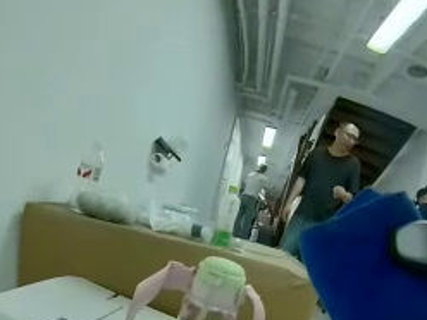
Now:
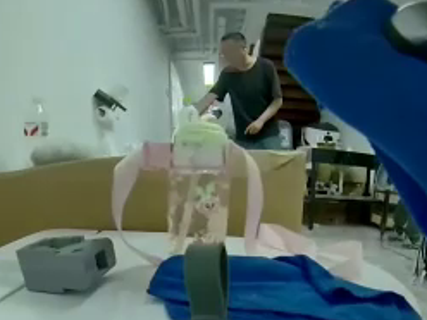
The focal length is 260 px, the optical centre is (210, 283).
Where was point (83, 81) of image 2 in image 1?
[147, 126]
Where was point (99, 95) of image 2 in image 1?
[159, 142]
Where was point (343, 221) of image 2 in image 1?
hidden
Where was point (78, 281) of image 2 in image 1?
out of view
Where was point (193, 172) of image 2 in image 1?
[204, 307]
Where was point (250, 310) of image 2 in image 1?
out of view
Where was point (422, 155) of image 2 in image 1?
moved
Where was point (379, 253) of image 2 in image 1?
out of view
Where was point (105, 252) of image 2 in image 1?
out of view
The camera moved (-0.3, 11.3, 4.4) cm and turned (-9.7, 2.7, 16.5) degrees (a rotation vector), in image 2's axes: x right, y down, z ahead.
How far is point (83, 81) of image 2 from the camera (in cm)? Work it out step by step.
Match in image 1: (147, 126)
Lens distortion: too large to triangulate
Depth by eye ≈ 102.7 cm
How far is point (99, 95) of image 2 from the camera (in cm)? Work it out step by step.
Match in image 1: (159, 142)
Lens distortion: too large to triangulate
Depth by eye ≈ 114.4 cm
